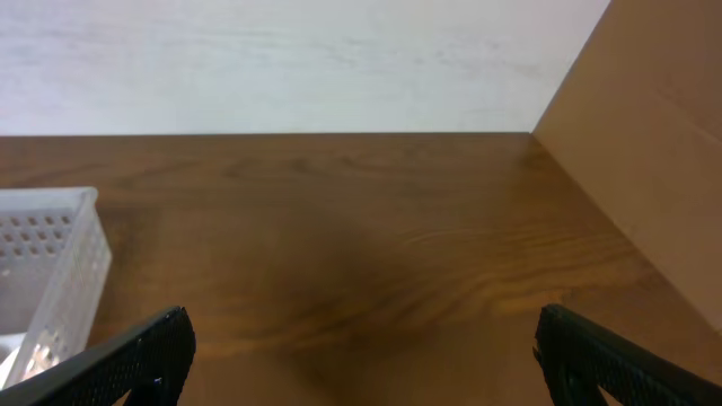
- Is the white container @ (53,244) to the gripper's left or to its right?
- left
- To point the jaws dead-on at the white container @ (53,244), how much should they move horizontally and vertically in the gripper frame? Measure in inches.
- It's 12.0 in to the left and 4.6 in down in the gripper's frame.
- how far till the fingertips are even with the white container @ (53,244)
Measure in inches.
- About 9.3 in along the axis.
